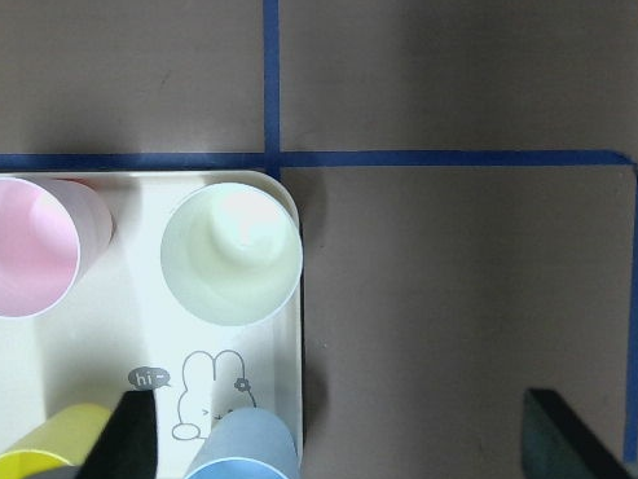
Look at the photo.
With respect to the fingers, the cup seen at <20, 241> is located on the left.
